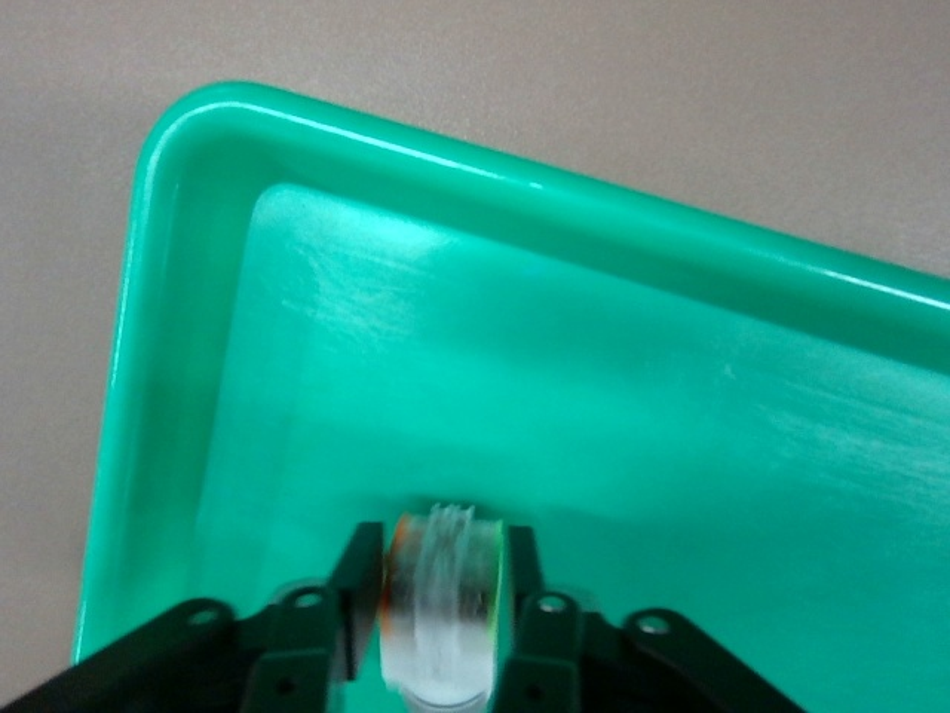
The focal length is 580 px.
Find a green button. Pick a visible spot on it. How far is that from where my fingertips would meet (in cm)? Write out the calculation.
Where the fingertips would meet: pixel (443, 580), depth ≈ 16.4 cm
Green button: pixel (441, 602), depth ≈ 14.4 cm
Forward = object depth − fingertip depth = 14.4 − 16.4 = -2.0 cm
Right of the fingertips ≈ 0.1 cm
Down from the fingertips ≈ -0.2 cm
Total distance = √(forward² + right² + down²) = √((-2.0)² + 0.1² + (-0.2)²) = 2.0 cm
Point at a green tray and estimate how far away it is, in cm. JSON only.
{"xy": [180, 373], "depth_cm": 17.0}
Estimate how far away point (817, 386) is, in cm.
16.0
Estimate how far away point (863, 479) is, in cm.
16.4
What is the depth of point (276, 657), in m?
0.093
